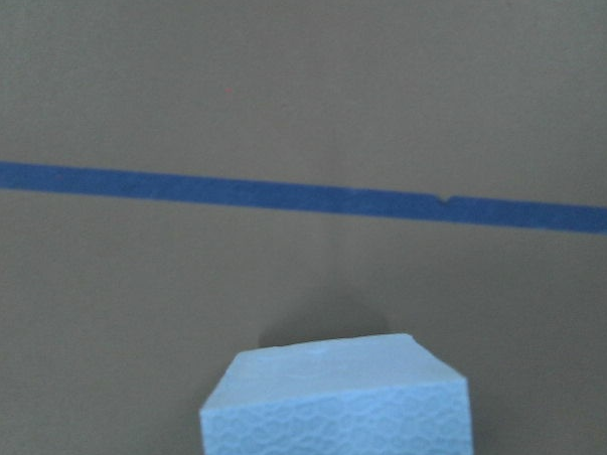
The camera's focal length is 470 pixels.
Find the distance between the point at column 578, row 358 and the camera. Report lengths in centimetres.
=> Roughly 17 centimetres from the viewpoint.
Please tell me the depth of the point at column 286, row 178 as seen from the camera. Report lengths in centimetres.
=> Approximately 17 centimetres.
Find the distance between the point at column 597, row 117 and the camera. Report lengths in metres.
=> Close to 0.17 metres.
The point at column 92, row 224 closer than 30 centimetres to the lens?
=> yes
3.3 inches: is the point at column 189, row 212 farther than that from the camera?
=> yes
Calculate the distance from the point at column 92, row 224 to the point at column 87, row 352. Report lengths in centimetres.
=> Looks like 5 centimetres.
